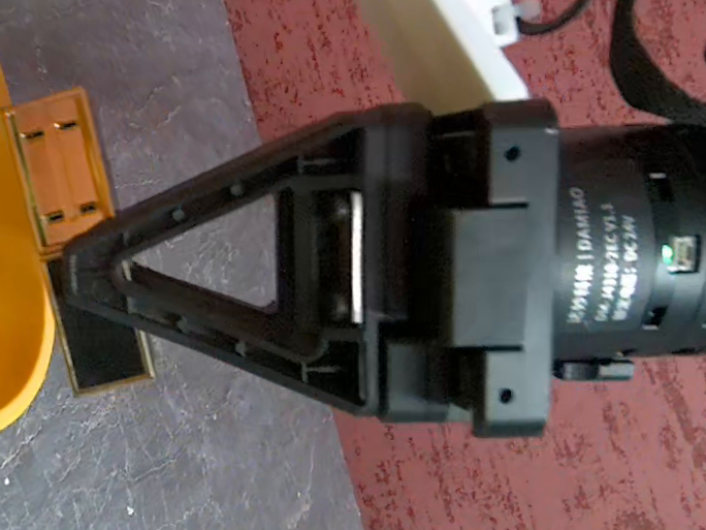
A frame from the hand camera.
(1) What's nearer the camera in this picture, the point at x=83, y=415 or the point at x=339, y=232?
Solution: The point at x=339, y=232 is nearer.
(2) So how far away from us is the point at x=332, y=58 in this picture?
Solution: The depth is 31.3in.
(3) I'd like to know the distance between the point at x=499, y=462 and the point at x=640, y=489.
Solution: The distance is about 4.4in.
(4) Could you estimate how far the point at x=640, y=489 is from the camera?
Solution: Roughly 29.6in.
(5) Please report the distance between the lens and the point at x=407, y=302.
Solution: 6.6in or so.
